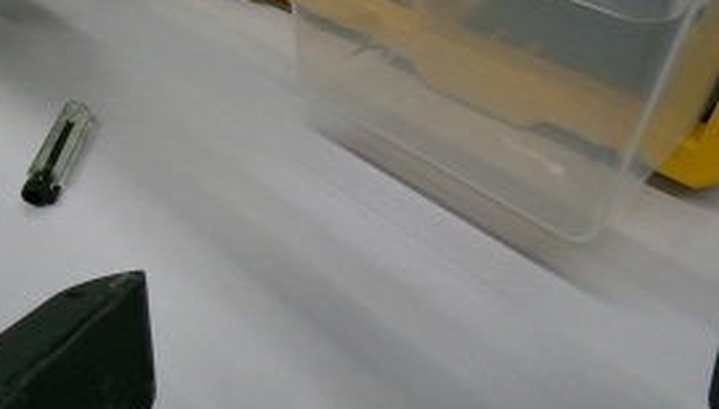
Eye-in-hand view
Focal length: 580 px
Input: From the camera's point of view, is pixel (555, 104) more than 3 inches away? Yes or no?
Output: Yes.
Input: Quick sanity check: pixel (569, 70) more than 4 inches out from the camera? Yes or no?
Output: Yes.
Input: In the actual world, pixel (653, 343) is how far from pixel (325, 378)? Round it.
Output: Approx. 4 inches.
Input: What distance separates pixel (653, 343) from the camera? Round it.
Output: Approx. 6 inches.
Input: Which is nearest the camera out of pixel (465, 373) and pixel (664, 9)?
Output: Pixel (664, 9).
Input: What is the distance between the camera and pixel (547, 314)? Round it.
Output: Approx. 7 inches.
